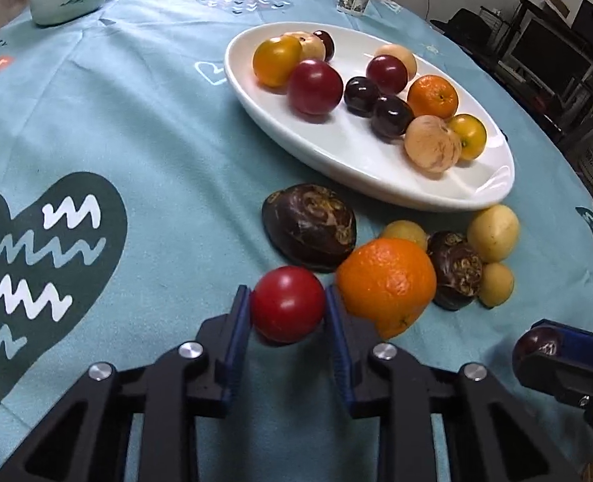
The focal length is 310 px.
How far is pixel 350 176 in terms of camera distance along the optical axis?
14.4 cm

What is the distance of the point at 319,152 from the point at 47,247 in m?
0.147

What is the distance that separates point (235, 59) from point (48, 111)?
15.4 centimetres

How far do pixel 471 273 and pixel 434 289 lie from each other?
47 mm

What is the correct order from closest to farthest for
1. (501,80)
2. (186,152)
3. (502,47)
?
(186,152)
(501,80)
(502,47)

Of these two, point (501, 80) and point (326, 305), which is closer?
point (326, 305)

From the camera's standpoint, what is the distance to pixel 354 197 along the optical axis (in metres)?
0.179

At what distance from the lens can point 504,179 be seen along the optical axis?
0.189m

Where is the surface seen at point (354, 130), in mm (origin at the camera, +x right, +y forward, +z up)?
(43, 210, 80)

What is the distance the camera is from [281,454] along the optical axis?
0.323 feet

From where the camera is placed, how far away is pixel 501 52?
1.101 metres

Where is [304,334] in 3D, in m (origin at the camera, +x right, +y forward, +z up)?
(0.003, 0.112, -0.036)

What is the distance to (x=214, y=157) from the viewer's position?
16.7cm

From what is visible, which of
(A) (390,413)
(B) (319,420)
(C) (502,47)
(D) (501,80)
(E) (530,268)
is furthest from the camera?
(C) (502,47)

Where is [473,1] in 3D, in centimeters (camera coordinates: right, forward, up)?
(89.0, 94.5, 113.7)

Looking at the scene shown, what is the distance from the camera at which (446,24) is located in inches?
38.59

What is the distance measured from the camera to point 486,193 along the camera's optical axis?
18.0 cm

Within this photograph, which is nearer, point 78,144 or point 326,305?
point 326,305

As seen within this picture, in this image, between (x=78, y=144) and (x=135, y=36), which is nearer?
(x=78, y=144)

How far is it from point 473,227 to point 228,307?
0.498ft

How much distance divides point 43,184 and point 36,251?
47 millimetres

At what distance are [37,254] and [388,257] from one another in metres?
0.164

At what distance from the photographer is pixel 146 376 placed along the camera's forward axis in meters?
0.070
